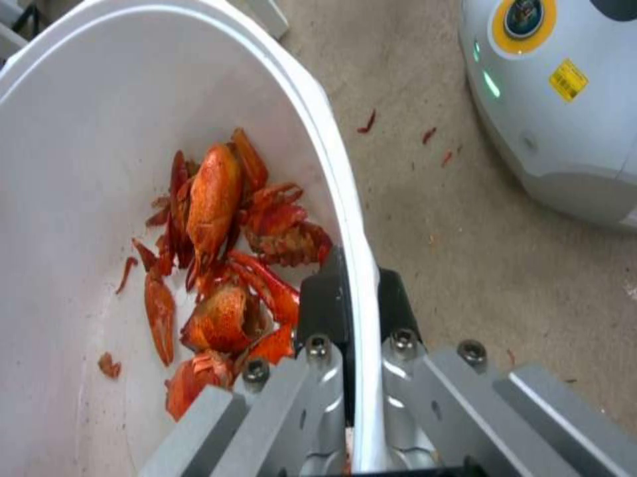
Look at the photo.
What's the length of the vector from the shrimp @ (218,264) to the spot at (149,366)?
7.0cm

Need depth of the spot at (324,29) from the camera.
101.5cm

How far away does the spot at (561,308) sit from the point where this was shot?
63.8cm

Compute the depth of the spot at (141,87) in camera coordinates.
16.9cm

